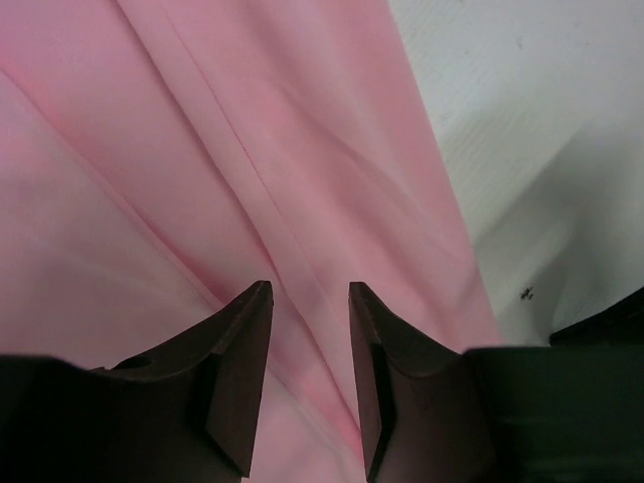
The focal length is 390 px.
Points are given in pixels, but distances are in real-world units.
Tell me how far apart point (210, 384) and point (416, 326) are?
0.164m

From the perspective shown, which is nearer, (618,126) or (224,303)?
(224,303)

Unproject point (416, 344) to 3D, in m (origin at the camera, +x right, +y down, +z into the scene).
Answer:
(0.020, 0.021, 0.085)

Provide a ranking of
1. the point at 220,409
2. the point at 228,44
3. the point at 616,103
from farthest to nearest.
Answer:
1. the point at 616,103
2. the point at 228,44
3. the point at 220,409

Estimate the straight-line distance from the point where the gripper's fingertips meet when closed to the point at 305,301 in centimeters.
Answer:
4.3

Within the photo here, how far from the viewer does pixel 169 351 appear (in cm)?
8.3

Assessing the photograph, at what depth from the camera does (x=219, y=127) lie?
6.09 inches

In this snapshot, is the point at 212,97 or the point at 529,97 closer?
the point at 212,97

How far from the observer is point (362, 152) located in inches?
6.89

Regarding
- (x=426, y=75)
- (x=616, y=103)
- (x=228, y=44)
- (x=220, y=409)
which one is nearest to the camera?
(x=220, y=409)

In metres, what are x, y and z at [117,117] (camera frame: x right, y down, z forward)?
(-0.076, -0.048, 0.143)

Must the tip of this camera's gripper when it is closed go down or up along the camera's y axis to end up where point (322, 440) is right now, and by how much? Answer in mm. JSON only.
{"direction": "down", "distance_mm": 96}

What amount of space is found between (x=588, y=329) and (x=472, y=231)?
107 millimetres

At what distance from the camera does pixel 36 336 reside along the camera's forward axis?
0.159 metres

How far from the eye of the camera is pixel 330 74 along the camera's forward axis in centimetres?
16.1

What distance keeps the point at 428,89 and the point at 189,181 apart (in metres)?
0.111

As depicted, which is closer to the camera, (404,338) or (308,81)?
(404,338)

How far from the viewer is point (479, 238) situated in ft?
0.703

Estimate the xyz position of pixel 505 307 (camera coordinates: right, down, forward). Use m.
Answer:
(0.110, 0.037, 0.238)

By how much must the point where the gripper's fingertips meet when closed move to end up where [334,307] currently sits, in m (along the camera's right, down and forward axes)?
(0.011, 0.014, 0.048)

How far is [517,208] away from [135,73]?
7.65 inches

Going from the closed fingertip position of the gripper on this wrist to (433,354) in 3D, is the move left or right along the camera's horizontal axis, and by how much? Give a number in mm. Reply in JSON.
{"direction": "right", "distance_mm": 27}

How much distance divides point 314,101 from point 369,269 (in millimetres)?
84

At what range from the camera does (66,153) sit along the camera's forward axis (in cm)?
14.2

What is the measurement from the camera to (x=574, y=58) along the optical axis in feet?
0.640

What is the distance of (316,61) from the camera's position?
6.23 inches

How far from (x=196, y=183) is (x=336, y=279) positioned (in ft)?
0.258
